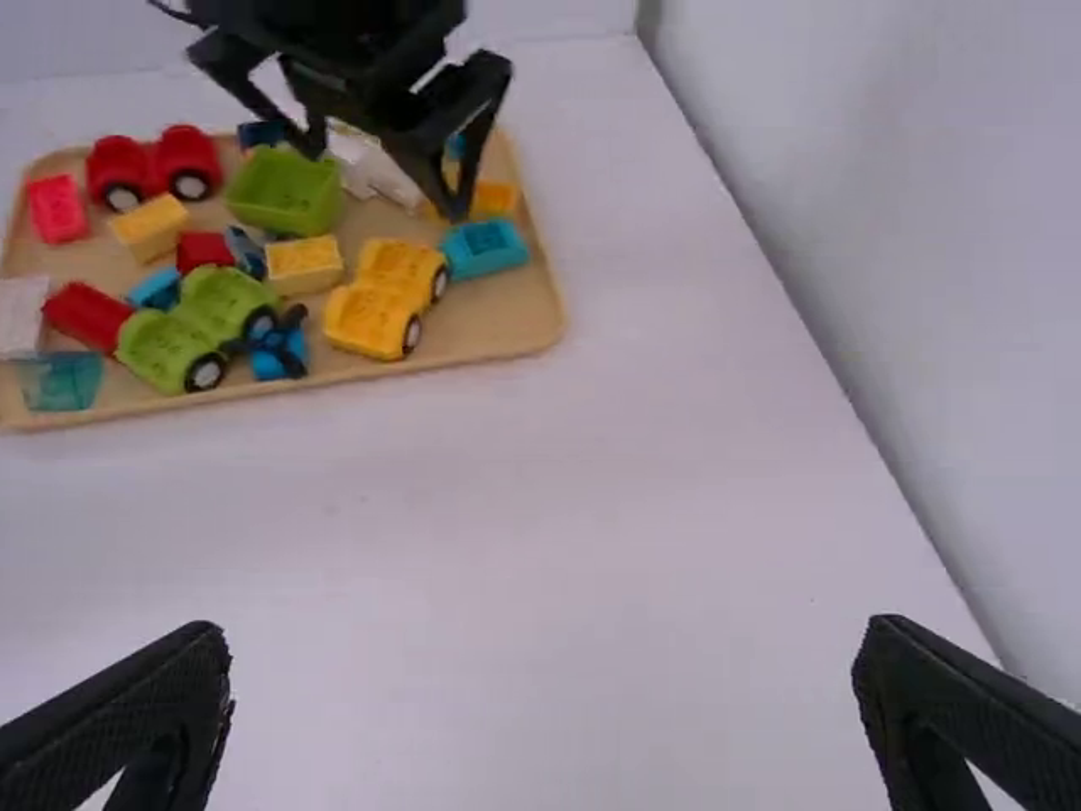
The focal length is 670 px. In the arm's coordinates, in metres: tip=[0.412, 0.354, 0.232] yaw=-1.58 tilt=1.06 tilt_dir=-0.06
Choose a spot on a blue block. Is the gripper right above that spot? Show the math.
Blue block: at (478, 249)
Going straight down, the gripper lands at: (505, 803)
Offset right in the image ~ -0.029 m
Offset up in the image ~ 0.348 m
Image right, in the arm's axes = (cos(yaw), sin(yaw)) = (cos(-1.58), sin(-1.58)) = (-0.009, -1.000)
Image up, in the arm's axes = (-sin(yaw), cos(yaw)) = (1.000, -0.009)
Move = offset right * image right + offset up * image up = -0.029 * (-0.009, -1.000) + 0.348 * (1.000, -0.009) = (0.348, 0.026) m
Goal = tip + move = (0.412, 0.354) + (0.348, 0.026) = (0.760, 0.380) m
Length of the move = sqrt(0.348**2 + 0.026**2) = 0.349 m
Lined up (within 0.02 m)? 0.349 >= 0.02, so no
